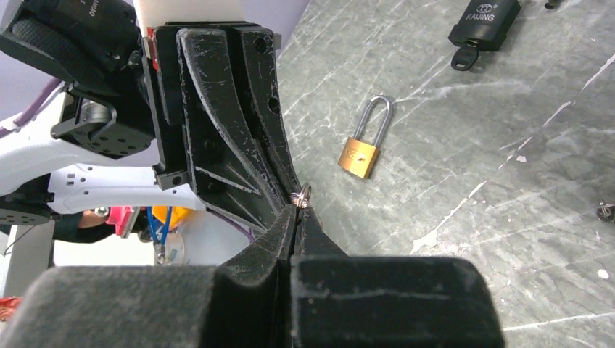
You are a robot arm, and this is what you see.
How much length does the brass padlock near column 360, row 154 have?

roughly 4.6 inches

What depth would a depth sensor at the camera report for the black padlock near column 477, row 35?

roughly 13.0 inches

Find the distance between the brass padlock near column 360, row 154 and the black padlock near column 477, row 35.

roughly 7.7 inches

